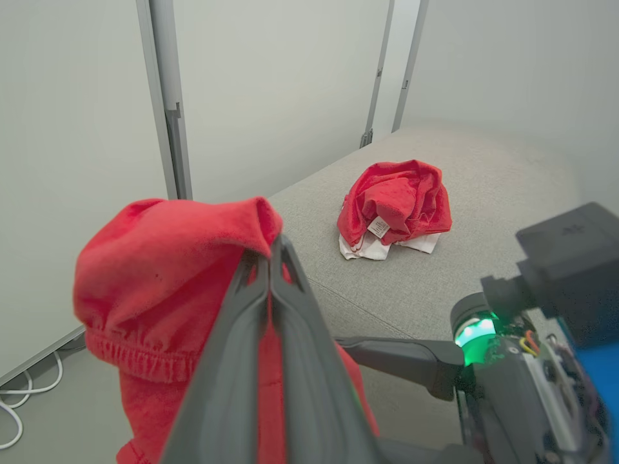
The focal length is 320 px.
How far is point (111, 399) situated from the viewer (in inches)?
23.92

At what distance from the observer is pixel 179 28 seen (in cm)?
59.2

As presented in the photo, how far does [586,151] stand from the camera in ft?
3.562

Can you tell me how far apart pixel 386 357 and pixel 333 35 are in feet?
3.654

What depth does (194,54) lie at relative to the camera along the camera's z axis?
2.105 ft

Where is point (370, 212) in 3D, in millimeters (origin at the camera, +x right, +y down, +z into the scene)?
(90, -28, 476)

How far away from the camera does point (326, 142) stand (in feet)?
4.206

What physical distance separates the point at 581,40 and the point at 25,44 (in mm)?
1403

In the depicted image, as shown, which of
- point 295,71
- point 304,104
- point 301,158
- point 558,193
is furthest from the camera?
point 301,158

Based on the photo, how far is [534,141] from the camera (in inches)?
43.56

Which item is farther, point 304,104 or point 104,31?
point 304,104

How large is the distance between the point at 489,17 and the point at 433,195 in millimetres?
1027

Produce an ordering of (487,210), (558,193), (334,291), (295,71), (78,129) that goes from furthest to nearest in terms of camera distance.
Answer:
(295,71), (558,193), (487,210), (78,129), (334,291)

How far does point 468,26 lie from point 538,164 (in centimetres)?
62.4

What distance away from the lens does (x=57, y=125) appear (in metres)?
0.475

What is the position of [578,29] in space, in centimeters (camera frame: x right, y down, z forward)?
(81.3, -61.1, 96.3)

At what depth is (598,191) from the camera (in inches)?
43.70

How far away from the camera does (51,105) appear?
0.457 metres

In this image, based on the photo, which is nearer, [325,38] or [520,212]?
[520,212]

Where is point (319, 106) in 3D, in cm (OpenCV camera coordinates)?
(3.7, -45.7, 113.2)

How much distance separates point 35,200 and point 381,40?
1356mm

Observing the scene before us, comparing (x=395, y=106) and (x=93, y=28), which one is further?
(x=395, y=106)

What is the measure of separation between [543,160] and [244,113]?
0.844 metres
